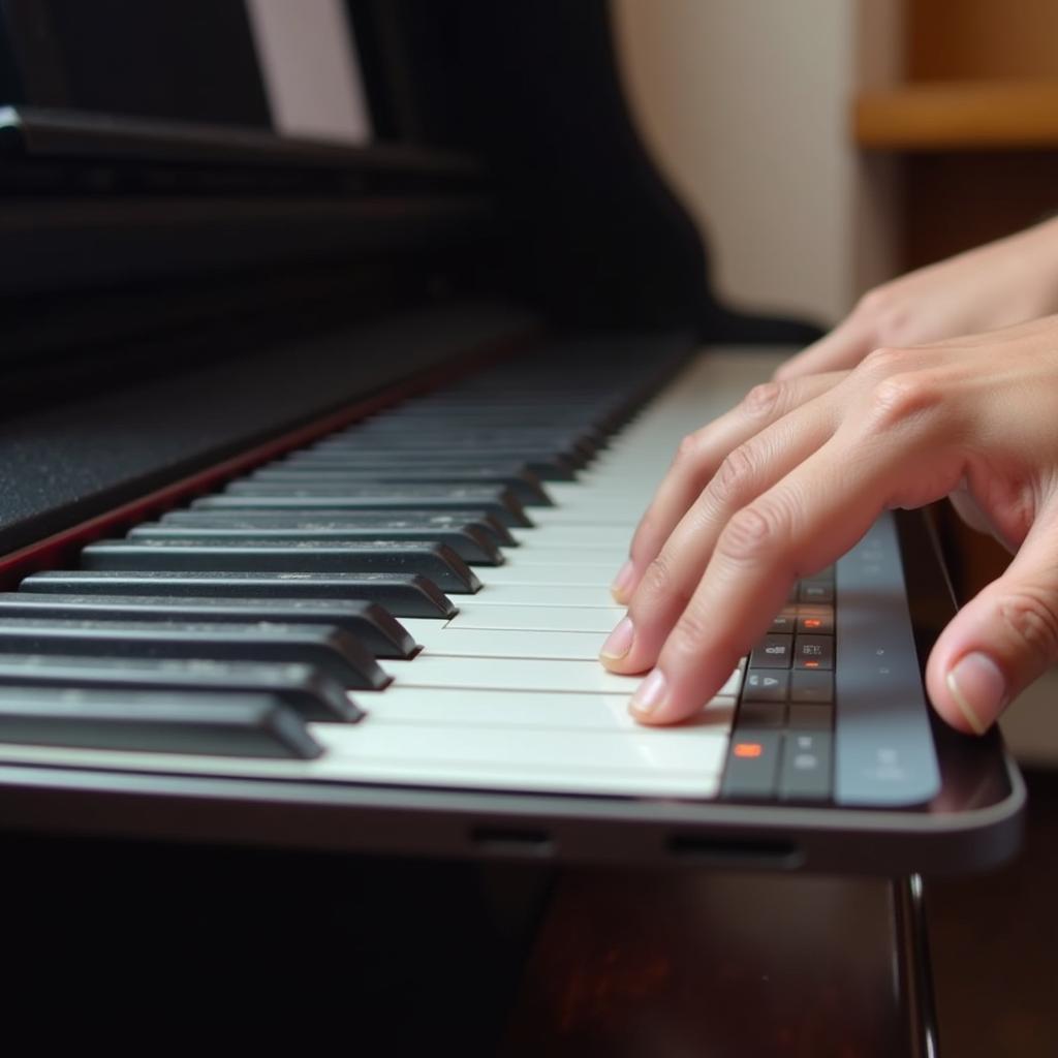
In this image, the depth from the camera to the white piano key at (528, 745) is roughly 33.9 centimeters.
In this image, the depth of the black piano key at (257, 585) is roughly 40.5 centimeters.
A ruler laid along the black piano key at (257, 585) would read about 8.6 centimeters.
